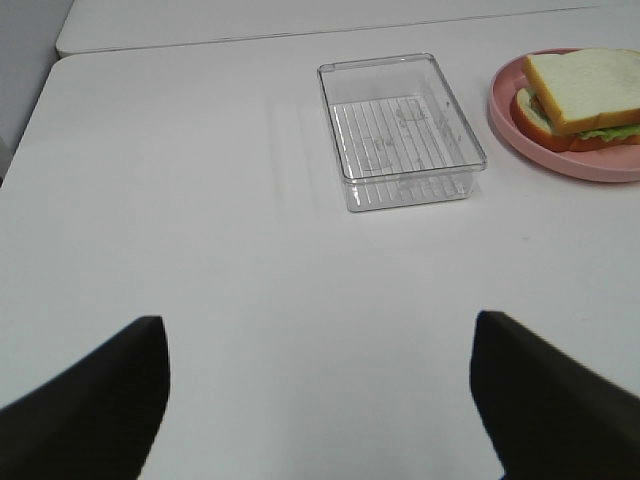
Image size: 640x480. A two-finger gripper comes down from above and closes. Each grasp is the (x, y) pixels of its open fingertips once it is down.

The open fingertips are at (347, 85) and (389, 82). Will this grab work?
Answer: No

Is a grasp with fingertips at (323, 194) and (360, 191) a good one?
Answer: No

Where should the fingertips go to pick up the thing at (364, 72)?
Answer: [[425, 127], [475, 128]]

